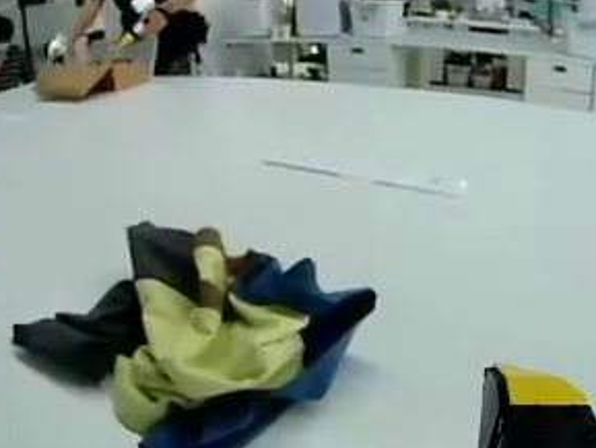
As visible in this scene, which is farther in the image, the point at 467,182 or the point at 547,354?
the point at 467,182

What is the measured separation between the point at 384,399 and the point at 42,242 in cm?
40.6

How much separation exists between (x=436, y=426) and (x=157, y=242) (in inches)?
9.64

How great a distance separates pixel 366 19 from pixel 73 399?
2.543 m

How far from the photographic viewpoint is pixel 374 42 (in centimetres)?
231.0

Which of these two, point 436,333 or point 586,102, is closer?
point 436,333

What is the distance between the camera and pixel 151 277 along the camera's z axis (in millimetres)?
300

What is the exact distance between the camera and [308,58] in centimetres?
293.0

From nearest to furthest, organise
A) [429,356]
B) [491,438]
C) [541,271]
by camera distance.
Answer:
[491,438] → [429,356] → [541,271]

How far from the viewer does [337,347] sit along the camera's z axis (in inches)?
10.53

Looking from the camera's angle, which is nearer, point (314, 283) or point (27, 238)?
point (314, 283)

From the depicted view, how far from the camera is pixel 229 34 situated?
280.6 cm

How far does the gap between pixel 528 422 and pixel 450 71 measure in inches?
198.56

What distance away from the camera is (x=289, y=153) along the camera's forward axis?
2.277 feet

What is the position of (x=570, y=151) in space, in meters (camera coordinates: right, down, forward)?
(0.493, -0.107, 0.668)

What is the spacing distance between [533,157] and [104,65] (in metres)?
1.230

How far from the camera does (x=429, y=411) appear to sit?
26.3 centimetres

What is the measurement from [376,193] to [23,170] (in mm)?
597

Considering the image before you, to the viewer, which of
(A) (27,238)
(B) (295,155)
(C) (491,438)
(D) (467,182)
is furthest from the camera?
(B) (295,155)

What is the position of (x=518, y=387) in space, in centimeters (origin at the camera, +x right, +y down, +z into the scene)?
(5.5, 4.1, 9.3)

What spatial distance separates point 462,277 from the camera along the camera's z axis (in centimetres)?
39.0

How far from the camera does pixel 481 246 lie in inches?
17.12

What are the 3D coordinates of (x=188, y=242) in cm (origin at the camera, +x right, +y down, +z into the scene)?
(-8.5, 1.6, 33.6)
